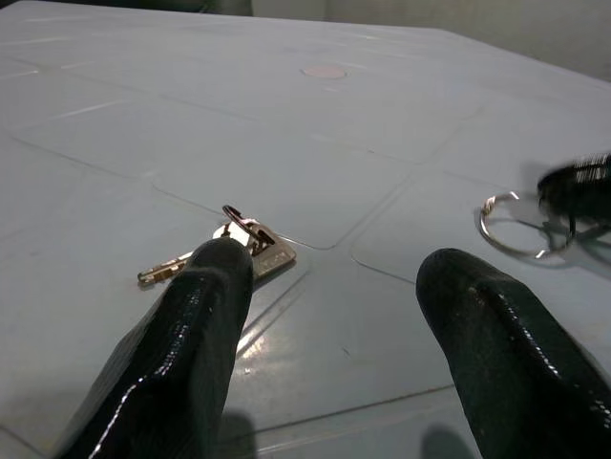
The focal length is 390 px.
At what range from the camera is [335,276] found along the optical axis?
0.17m

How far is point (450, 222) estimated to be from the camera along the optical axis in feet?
0.68

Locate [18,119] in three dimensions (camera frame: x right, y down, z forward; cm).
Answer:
(-19.9, -7.3, 26.3)

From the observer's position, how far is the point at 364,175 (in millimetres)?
243

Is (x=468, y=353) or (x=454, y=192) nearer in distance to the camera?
(x=468, y=353)

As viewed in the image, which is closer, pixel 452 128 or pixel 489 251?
pixel 489 251

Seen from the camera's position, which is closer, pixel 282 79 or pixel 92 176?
pixel 92 176

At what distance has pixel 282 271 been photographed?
0.17m

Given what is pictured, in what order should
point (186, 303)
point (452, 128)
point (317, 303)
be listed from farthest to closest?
point (452, 128) > point (317, 303) > point (186, 303)

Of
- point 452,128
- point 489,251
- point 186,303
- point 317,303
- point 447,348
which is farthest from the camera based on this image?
point 452,128

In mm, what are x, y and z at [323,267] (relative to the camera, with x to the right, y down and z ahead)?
(5, 17, 170)

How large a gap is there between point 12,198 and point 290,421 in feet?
0.57

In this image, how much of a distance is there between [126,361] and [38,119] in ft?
0.91

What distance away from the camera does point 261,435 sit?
0.11 m

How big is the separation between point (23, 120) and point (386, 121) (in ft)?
0.87

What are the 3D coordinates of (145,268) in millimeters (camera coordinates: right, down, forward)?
(-68, 16, 158)

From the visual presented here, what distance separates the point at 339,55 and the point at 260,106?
24.1 centimetres

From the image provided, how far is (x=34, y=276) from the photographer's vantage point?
5.85 inches

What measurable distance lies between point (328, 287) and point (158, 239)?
0.259 ft

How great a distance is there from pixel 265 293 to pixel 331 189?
0.09 meters

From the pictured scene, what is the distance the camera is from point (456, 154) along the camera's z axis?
0.28 m

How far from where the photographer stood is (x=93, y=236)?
6.72 inches

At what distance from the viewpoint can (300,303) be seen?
151 millimetres
